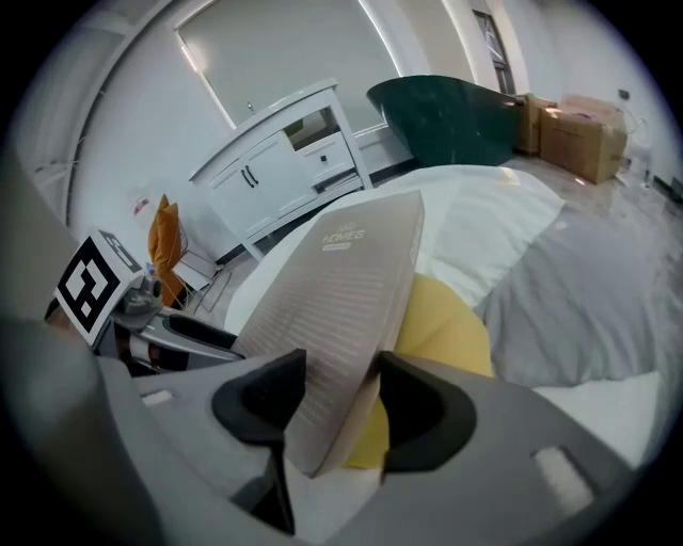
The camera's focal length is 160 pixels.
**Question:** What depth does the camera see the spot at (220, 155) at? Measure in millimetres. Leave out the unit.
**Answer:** 648

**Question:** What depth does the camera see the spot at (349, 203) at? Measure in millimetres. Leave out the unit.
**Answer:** 505

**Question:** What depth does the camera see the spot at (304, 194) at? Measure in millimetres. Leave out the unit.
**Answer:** 900

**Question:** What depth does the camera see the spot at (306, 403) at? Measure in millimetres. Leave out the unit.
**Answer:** 84

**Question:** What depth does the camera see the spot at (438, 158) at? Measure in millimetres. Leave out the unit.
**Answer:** 819

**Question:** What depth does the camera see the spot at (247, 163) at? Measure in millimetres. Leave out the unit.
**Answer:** 722

